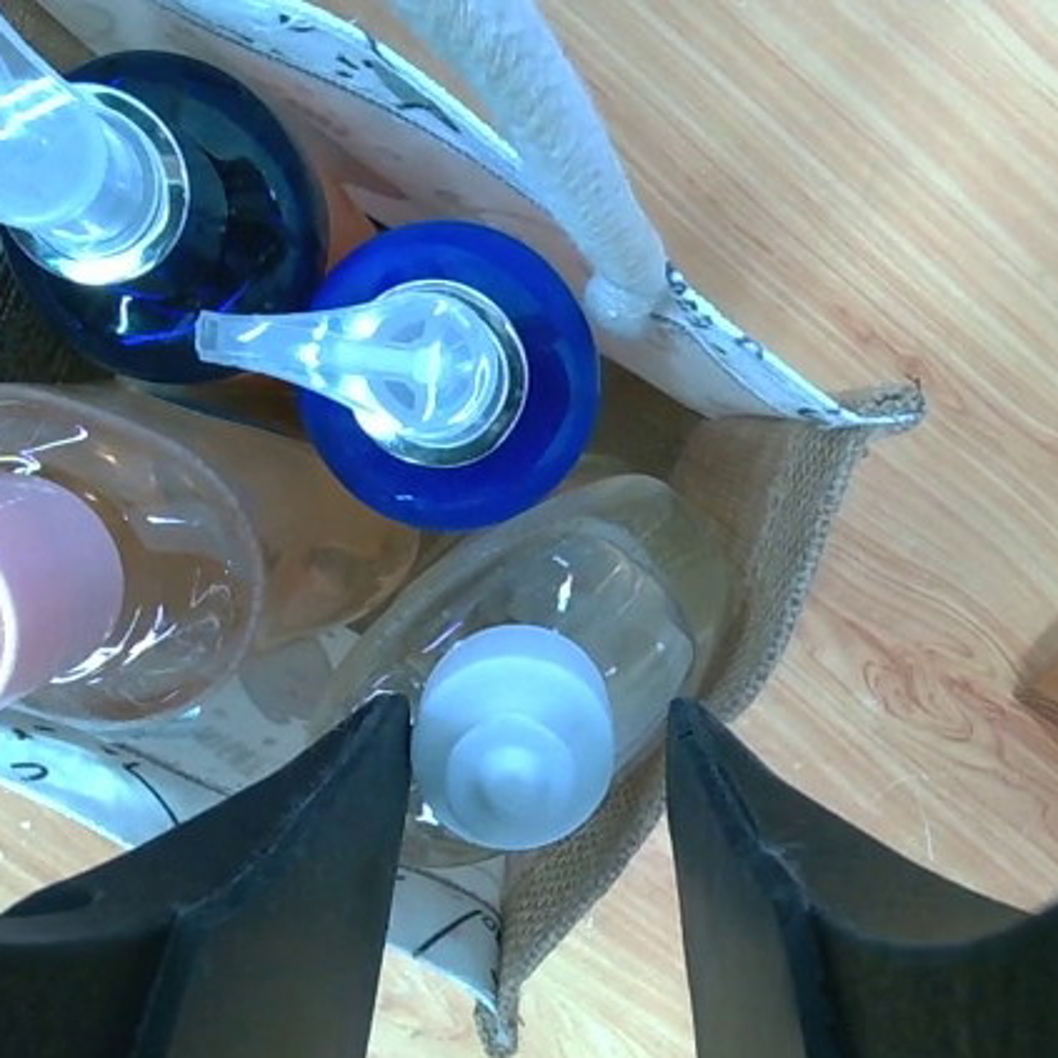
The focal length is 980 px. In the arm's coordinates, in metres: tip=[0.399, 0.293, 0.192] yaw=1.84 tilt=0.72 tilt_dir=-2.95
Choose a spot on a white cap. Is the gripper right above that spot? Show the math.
White cap: at (516, 719)
Spot straight below the gripper: (536, 721)
Offset right in the image: about -0.003 m
Offset up in the image: about 0.004 m
Image right, in the arm's axes = (cos(yaw), sin(yaw)) = (cos(1.84), sin(1.84)) = (-0.266, 0.964)
Image up, in the arm's axes = (-sin(yaw), cos(yaw)) = (-0.964, -0.266)
Move = offset right * image right + offset up * image up = -0.003 * (-0.266, 0.964) + 0.004 * (-0.964, -0.266) = (-0.003, -0.004) m
Target = tip + move = (0.399, 0.293) + (-0.003, -0.004) = (0.396, 0.289) m
Distance to move = sqrt((-0.003)^2 + (-0.004)^2) = 0.005 m
Lined up (within 0.02 m)? 0.005 < 0.02, so yes
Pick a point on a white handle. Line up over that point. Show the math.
White handle: at (498, 43)
Spot straight below the gripper: (536, 721)
Offset right in the image: about -0.003 m
Offset up in the image: about 0.079 m
Image right, in the arm's axes = (cos(yaw), sin(yaw)) = (cos(1.84), sin(1.84)) = (-0.266, 0.964)
Image up, in the arm's axes = (-sin(yaw), cos(yaw)) = (-0.964, -0.266)
Move = offset right * image right + offset up * image up = -0.003 * (-0.266, 0.964) + 0.079 * (-0.964, -0.266) = (-0.075, -0.024) m
Target = tip + move = (0.399, 0.293) + (-0.075, -0.024) = (0.324, 0.269) m
Distance to move = sqrt((-0.075)^2 + (-0.024)^2) = 0.079 m
Lined up already (within 0.02 m)? 0.079 >= 0.02, so no
